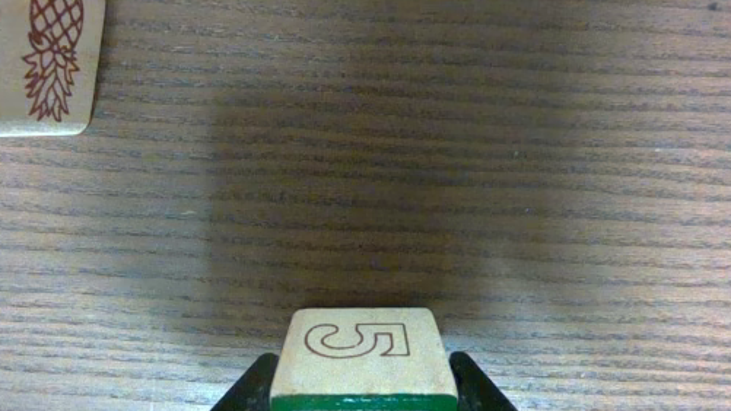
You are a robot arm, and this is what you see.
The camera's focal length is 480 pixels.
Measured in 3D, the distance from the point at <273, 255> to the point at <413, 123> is 0.041 m.
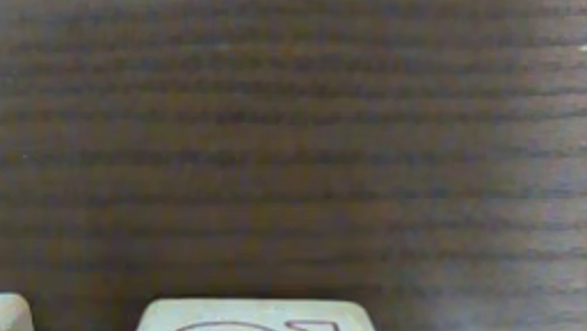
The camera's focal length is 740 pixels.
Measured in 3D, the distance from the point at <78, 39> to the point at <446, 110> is 0.051 m.
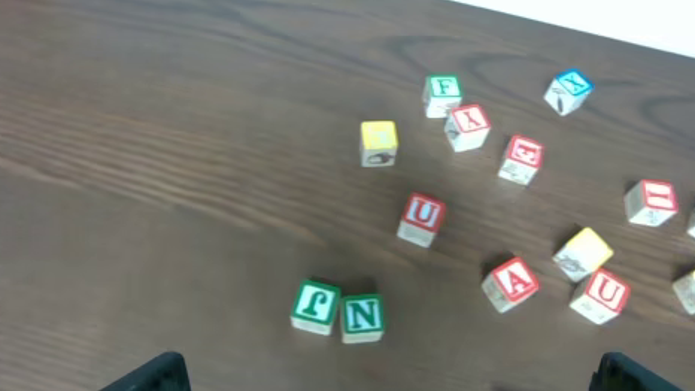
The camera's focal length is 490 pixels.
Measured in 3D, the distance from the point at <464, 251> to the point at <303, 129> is 0.193 m.
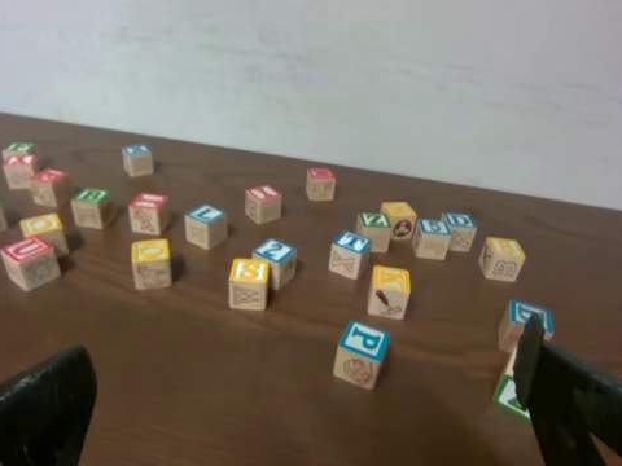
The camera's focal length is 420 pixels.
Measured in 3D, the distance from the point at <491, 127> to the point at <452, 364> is 0.359 m.
